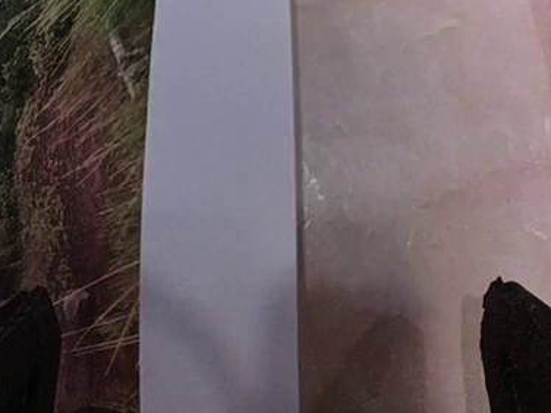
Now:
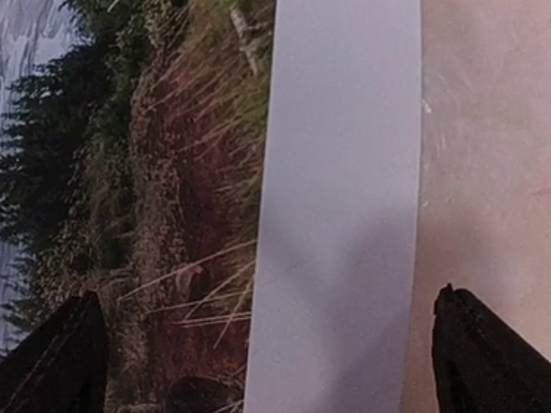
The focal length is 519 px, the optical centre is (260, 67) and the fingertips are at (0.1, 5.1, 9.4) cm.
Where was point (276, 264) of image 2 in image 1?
[159, 283]
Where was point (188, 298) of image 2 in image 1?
[77, 324]
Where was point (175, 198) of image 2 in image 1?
[59, 224]
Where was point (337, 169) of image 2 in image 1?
[214, 185]
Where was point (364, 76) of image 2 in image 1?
[236, 95]
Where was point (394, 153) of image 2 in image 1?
[268, 168]
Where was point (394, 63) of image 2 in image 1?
[266, 82]
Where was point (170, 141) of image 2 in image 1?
[53, 168]
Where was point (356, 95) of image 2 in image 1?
[230, 114]
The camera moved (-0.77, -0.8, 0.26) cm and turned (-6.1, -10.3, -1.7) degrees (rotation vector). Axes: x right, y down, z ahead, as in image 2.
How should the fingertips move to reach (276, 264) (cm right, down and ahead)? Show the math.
Match in image 1: (159, 283)
Lens distortion: too large to triangulate
Depth ≈ 11.2 cm
Right of the camera ≈ 0.4 cm
Down from the camera ≈ 4.5 cm
From the fingertips = (right, down, depth) − fingertips = (0.4, 4.5, 11.2) − (0.1, 5.1, 9.4) = (0.3, -0.6, 1.8) cm
Between the fingers? no
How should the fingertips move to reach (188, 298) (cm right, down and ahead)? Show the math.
Match in image 1: (77, 324)
Lens distortion: too large to triangulate
Depth ≈ 12.0 cm
Right of the camera ≈ -1.8 cm
Down from the camera ≈ 5.8 cm
From the fingertips = (right, down, depth) − fingertips = (-1.8, 5.8, 12.0) − (0.1, 5.1, 9.4) = (-1.9, 0.7, 2.6) cm
Between the fingers? no
